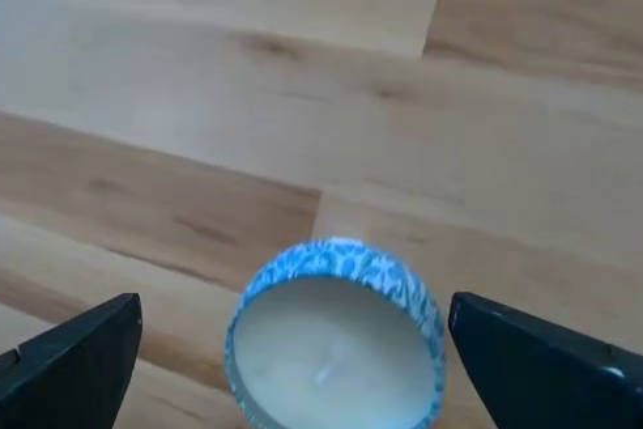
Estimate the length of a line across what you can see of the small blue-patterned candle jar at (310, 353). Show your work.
True size ≈ 5.6 cm
Edge pixels: (224, 353), (443, 353)
Apparent size = 443 - 224 = 219 px
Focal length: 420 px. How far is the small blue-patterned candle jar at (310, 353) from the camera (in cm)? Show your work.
Depth = focal length × true size / apparent size = 420 × 5.6 / 219 = 10.7 cm
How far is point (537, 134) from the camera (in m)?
0.117
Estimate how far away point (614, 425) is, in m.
0.063
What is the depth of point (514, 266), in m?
0.127
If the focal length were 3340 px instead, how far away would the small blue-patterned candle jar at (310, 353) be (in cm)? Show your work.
Depth = focal length × true size / apparent size = 3340 × 5.6 / 219 = 85.4 cm
